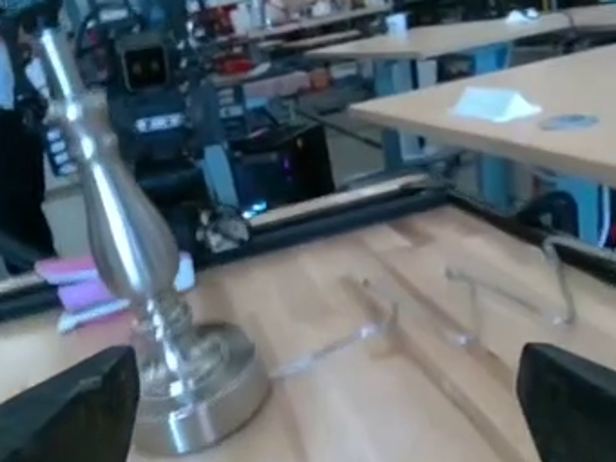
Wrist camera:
### How far apart are the jaw tips and the silvery metal socket stand @ (202, 370)? Tell me briefly.
Estimated at 33.6 centimetres.

